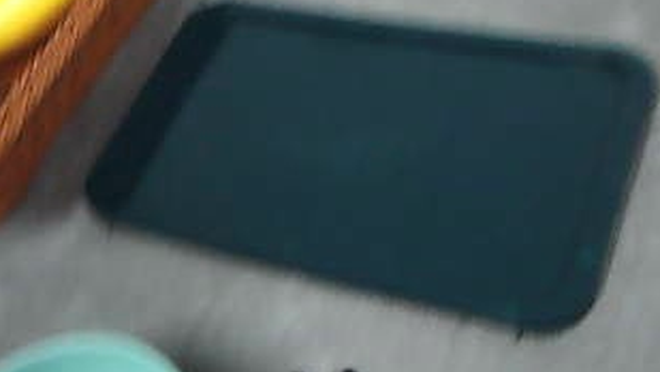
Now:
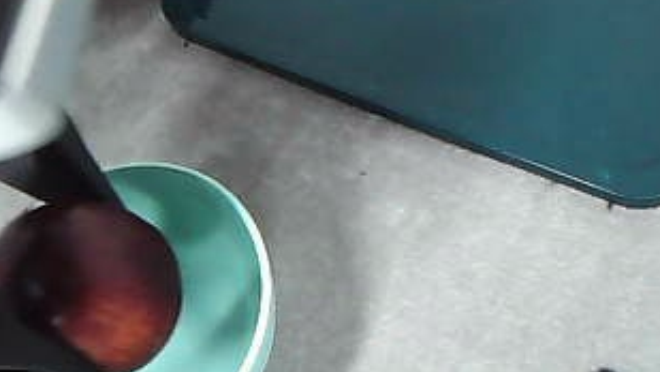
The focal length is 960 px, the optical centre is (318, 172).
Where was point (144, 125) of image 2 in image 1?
[74, 308]
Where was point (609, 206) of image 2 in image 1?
[518, 337]
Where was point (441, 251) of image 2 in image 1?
out of view
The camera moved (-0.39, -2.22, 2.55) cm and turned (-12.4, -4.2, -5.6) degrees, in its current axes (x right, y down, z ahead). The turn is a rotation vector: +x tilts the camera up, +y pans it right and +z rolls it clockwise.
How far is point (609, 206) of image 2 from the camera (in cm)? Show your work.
Match in image 1: (518, 337)
Lens distortion: small
With the camera's turn undone = (518, 337) rotated by (12.4, 4.2, 5.6) degrees = (582, 151)
Disparity in y = 151 - 206 = -55 px
Pixels from centre = 151 - 172 = -21 px
Depth = (focal length × move down - pixels from centre × move ahead) / disparity = (960 × (-2.22) - (-21) × 2.55) / (-55) = (-2131.2 - (-53.55)) / (-55) = -2077.65 / (-55) = 37.8 cm
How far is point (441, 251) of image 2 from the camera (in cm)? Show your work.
Match in image 1: out of view, so can't triangulate
Estimated depth ≈ 39.3 cm
